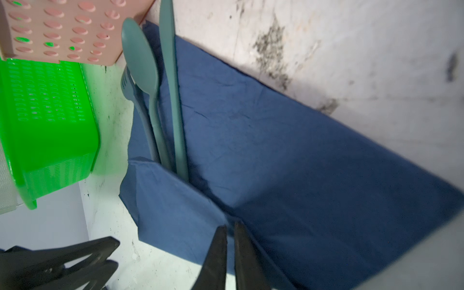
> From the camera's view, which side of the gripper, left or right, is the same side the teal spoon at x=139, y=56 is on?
left
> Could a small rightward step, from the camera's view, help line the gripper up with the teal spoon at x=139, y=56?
no
